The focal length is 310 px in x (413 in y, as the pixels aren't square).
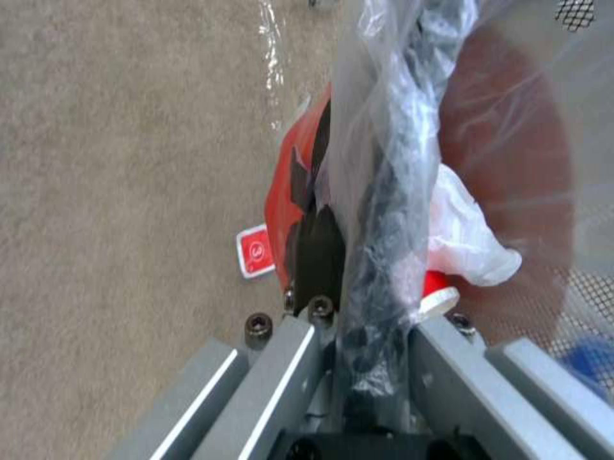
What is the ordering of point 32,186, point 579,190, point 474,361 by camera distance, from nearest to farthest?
point 474,361 < point 579,190 < point 32,186

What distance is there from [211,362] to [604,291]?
0.225 m

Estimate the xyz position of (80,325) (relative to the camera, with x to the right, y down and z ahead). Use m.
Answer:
(-0.256, 0.084, 0.351)

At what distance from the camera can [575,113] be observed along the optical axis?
0.180 meters

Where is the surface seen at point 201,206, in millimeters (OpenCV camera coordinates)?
(-137, -21, 405)

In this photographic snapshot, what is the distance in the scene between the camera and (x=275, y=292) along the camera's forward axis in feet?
1.390

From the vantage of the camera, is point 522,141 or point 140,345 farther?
point 140,345

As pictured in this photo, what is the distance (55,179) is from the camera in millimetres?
358

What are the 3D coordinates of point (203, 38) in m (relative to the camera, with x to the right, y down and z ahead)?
(-0.142, -0.195, 0.428)

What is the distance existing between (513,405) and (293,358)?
4.8cm

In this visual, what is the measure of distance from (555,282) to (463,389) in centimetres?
18.2

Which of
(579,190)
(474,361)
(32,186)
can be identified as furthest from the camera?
(32,186)

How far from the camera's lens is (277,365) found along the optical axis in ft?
0.251

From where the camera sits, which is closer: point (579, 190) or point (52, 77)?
point (579, 190)

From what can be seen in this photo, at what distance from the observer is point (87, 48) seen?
382 mm

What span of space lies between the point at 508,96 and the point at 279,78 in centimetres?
32.4

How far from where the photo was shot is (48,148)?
0.359 meters

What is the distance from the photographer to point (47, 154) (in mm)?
358

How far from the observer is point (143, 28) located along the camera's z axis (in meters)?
0.404

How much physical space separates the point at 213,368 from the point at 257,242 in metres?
0.345

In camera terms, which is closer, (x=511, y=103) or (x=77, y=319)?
(x=511, y=103)

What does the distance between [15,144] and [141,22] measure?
181 millimetres

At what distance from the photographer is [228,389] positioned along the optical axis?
0.262ft
